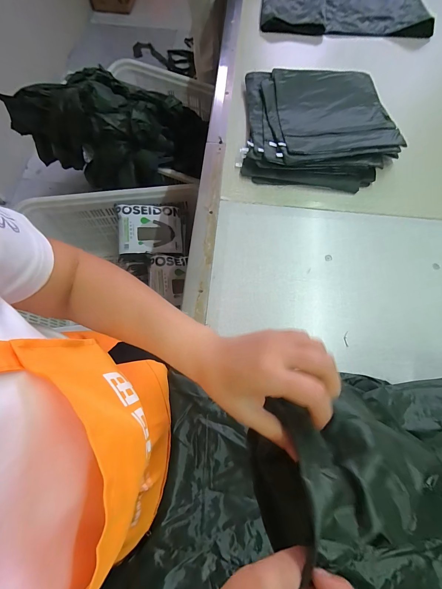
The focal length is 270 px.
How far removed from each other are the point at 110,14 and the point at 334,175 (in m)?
2.45

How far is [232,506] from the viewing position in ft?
1.29

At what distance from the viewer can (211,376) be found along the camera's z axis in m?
0.23

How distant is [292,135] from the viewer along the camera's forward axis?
0.63 metres

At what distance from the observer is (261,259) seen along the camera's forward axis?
0.55m

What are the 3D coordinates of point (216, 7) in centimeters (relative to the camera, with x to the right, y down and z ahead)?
(-2.0, -122.2, 113.0)

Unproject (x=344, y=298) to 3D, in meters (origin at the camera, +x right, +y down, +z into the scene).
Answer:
(0.241, 0.008, 0.517)

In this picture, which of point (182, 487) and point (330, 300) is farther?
point (330, 300)

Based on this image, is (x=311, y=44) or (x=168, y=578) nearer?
(x=168, y=578)

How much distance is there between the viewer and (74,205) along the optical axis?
1.10 meters

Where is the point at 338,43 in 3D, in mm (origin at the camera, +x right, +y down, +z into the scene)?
(372, -796, 841)

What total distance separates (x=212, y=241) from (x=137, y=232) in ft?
2.08

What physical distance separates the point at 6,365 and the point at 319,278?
19.88 inches

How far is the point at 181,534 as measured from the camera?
1.216 ft

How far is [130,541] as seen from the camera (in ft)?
1.05

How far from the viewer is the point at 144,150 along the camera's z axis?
109.4 cm

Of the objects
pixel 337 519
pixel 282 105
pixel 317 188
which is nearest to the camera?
pixel 337 519

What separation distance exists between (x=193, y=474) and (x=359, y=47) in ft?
4.11

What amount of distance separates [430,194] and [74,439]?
0.81 metres

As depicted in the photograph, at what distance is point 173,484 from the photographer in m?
0.39

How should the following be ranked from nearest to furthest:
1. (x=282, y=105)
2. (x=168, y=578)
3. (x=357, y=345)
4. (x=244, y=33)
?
(x=168, y=578)
(x=357, y=345)
(x=282, y=105)
(x=244, y=33)

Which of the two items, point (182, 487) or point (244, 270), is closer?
point (182, 487)

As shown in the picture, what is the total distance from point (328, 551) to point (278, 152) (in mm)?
641
